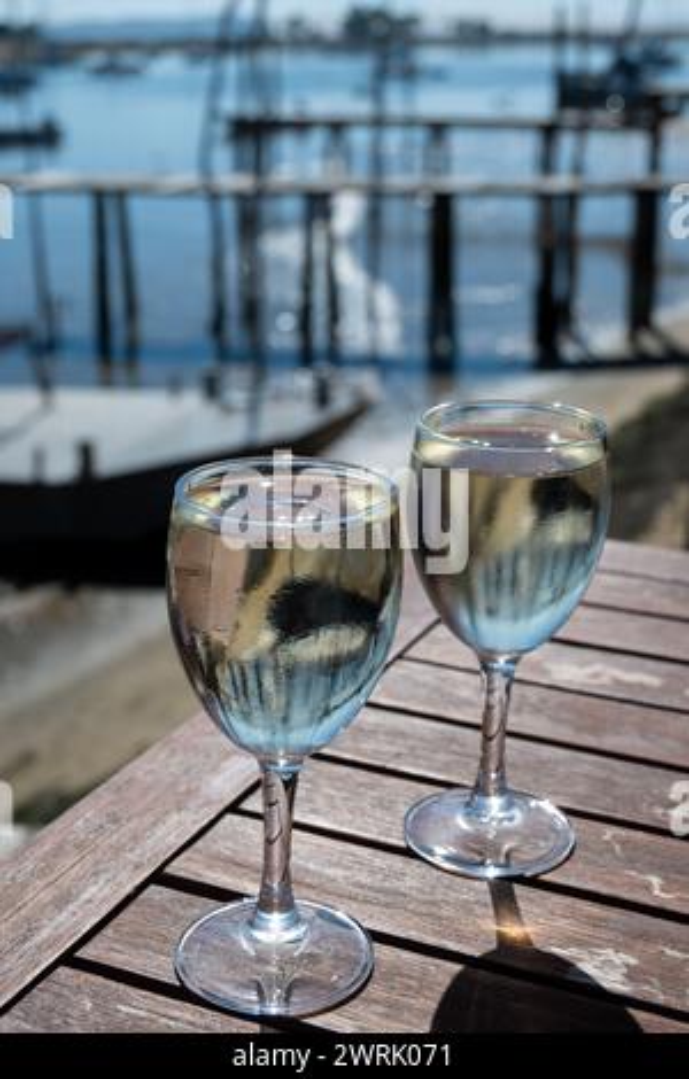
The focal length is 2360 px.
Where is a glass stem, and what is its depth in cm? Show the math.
Pixel: (276, 855)
Endpoints: (276, 935), (279, 767)
Apparent size = √((279 − 276)² + (935 − 767)²) = 168 px
True size ≈ 5.2 cm
Distance from the camera = focal length × true size / apparent size = 2360 × 5.2 / 168 = 73.0 cm
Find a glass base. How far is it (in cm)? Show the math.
Pixel: (274, 960)
Endpoints: (175, 960), (373, 960)
Apparent size = 373 − 175 = 198 px
True size ≈ 6.2 cm
Distance from the camera = focal length × true size / apparent size = 2360 × 6.2 / 198 = 73.9 cm
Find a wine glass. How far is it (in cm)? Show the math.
Pixel: (283, 689)
Endpoints: (274, 1011), (288, 455)
Apparent size = √((288 − 274)² + (1011 − 455)²) = 556 px
True size ≈ 16.3 cm
Distance from the camera = focal length × true size / apparent size = 2360 × 16.3 / 556 = 69.2 cm
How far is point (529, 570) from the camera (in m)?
0.760
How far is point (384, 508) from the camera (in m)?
0.700
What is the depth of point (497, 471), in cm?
75.9
